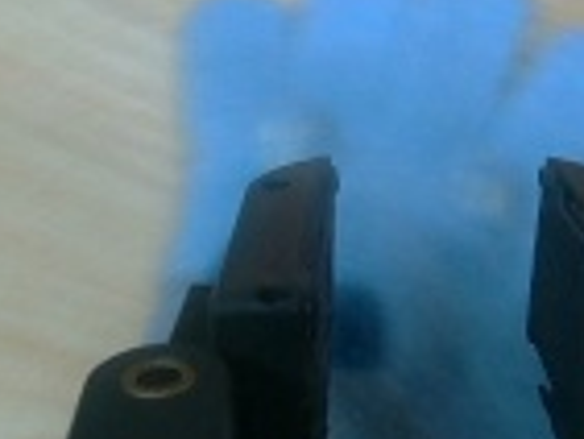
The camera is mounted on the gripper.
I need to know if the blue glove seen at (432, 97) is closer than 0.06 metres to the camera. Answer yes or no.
No

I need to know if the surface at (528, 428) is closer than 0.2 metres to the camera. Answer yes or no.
Yes

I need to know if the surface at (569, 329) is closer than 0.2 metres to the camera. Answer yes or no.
Yes

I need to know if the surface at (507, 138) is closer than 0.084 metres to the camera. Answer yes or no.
No

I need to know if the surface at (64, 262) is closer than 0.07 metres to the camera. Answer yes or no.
No

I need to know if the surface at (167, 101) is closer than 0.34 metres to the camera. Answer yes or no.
Yes

